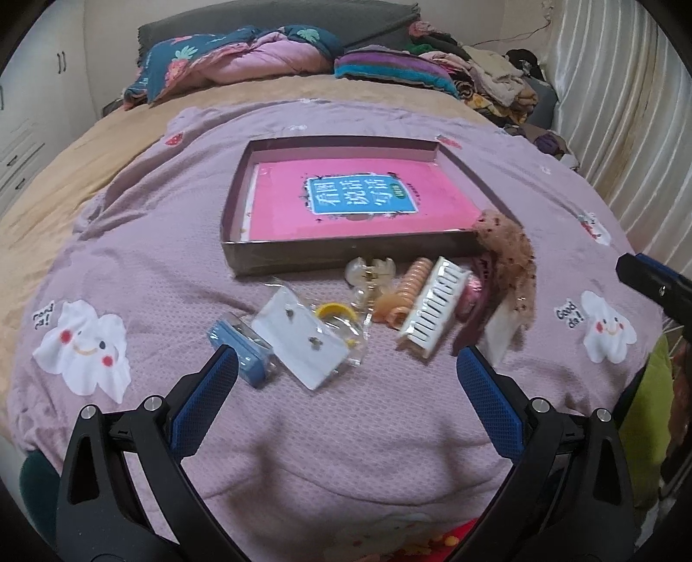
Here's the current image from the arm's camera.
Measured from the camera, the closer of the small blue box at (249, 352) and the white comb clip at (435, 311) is the small blue box.
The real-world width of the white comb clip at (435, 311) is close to 31 millimeters.
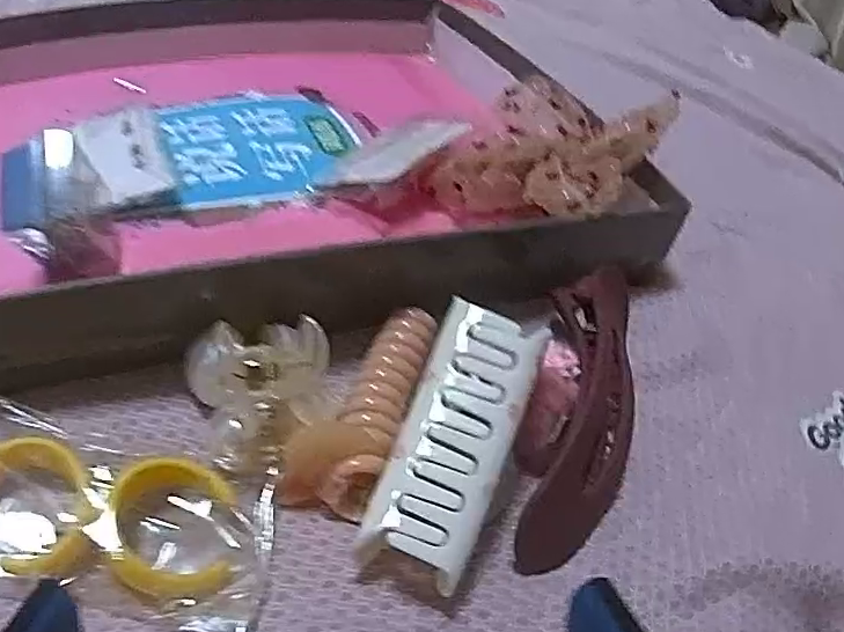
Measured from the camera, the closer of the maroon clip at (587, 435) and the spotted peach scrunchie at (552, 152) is the maroon clip.
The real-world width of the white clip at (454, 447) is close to 29 millimeters.
